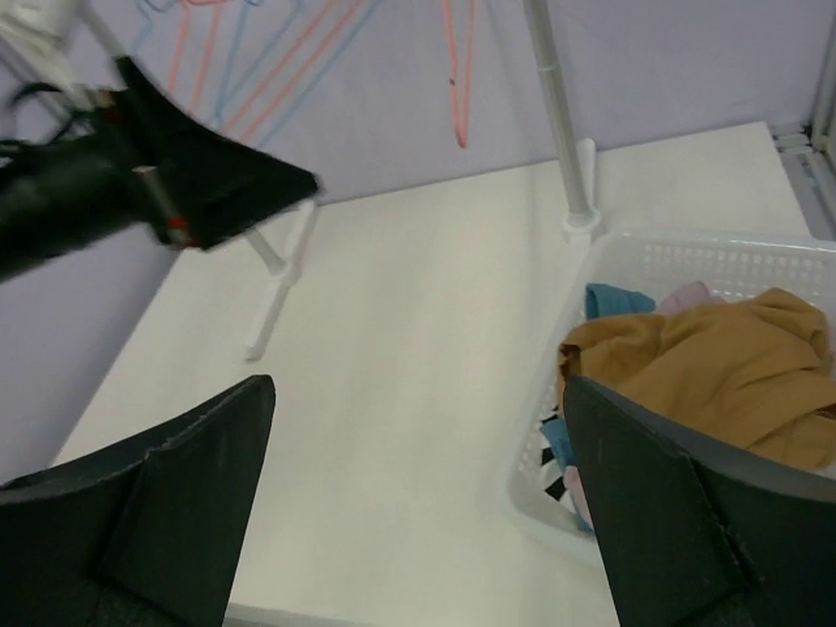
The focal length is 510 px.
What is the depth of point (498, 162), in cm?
88.1
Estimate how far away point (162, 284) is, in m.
1.057
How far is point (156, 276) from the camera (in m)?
1.101
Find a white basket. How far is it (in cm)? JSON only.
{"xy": [651, 261], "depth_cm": 56.1}
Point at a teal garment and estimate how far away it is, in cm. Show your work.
Location: (605, 299)
Edge pixels: (585, 301), (653, 301)
Size in pixels = 653 - 585 = 68 px
Actual size ≈ 6.3 cm
Distance = focal length · actual size / size in pixels = 510 · 6.3 / 68 = 47.2 cm
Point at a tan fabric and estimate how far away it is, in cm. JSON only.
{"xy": [736, 371], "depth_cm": 36.3}
